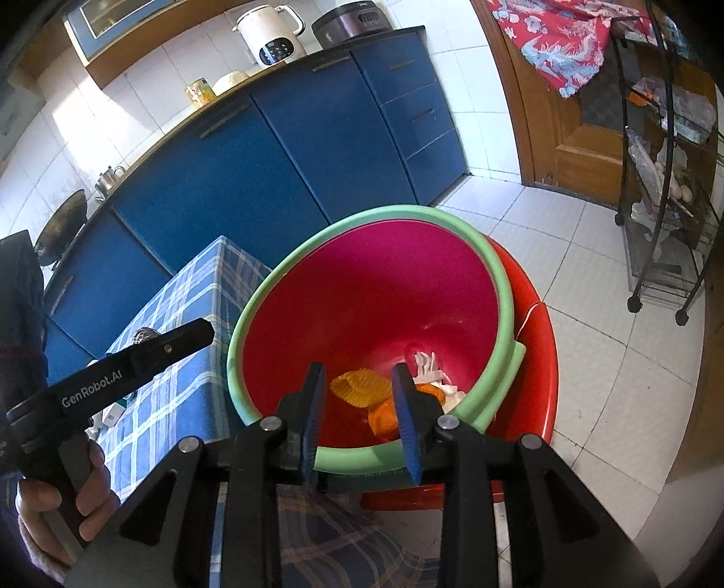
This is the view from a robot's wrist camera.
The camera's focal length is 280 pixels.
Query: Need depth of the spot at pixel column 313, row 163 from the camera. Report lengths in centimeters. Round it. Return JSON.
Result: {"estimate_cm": 76}
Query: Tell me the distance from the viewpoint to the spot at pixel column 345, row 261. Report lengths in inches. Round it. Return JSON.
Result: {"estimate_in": 13}
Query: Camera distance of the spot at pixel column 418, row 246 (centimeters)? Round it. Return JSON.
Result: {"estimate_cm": 28}
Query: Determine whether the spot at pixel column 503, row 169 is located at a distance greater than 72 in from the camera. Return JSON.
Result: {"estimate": false}
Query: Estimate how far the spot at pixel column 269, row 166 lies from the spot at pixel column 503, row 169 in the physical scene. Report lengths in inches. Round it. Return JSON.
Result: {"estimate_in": 40}
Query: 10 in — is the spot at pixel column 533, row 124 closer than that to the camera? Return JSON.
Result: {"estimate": false}
